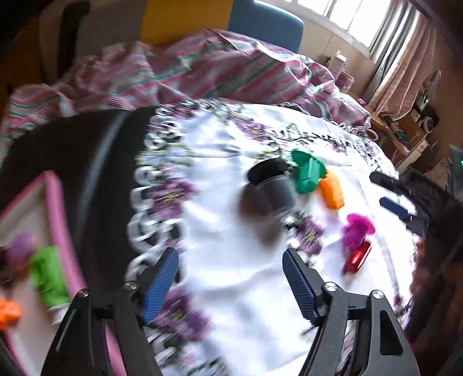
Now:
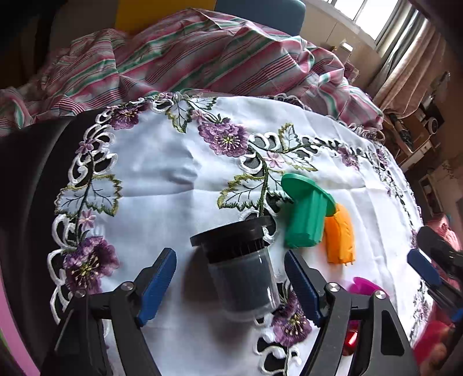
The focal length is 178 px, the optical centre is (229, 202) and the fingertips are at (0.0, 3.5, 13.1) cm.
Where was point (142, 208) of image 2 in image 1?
[209, 164]
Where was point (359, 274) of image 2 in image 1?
[349, 213]
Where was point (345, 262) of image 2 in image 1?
[338, 207]
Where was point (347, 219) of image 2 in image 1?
[335, 178]
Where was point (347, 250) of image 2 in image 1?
[338, 197]
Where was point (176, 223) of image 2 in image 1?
[232, 172]
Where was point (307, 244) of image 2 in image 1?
[310, 189]
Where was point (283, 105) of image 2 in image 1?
[288, 111]
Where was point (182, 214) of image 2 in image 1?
[235, 168]
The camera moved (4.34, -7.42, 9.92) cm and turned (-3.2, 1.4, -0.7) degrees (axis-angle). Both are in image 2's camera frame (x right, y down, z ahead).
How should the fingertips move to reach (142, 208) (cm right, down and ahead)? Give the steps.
Match in image 1: (209, 164)
Lens distortion: too large to triangulate
Depth ≈ 14.3 cm
Right of the camera ≈ -7.7 cm
Down from the camera ≈ 0.6 cm
From the fingertips = (right, down, depth) − fingertips = (-7.7, 0.6, 14.3) − (0.0, 3.5, 13.1) = (-7.7, -2.9, 1.2) cm
If I closed now, would that point be between the fingertips? no
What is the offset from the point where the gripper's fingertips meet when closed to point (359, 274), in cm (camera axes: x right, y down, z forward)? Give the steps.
Match in image 1: (349, 213)
Lens distortion: too large to triangulate
Depth ≈ 17.3 cm
Right of the camera ≈ 17.0 cm
Down from the camera ≈ 9.5 cm
From the fingertips = (right, down, depth) − fingertips = (17.0, 9.5, 17.3) − (0.0, 3.5, 13.1) = (17.0, 6.0, 4.2) cm
If I closed now, would that point be between the fingertips? no
